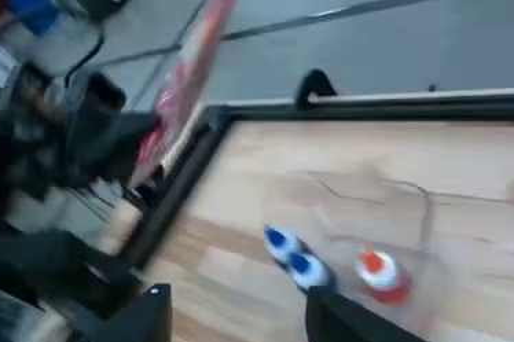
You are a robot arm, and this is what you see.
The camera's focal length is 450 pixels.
Question: If the image's left-right axis were reversed, which side of the small blue-capped white bottle near 282,243 would the small red-capped bottle near 385,278 be on: left or right?
Answer: Left

Question: With the origin at the small red-capped bottle near 385,278 and x increasing to the right in the image, is the small blue-capped white bottle near 282,243's x coordinate negative or positive?
Answer: Negative

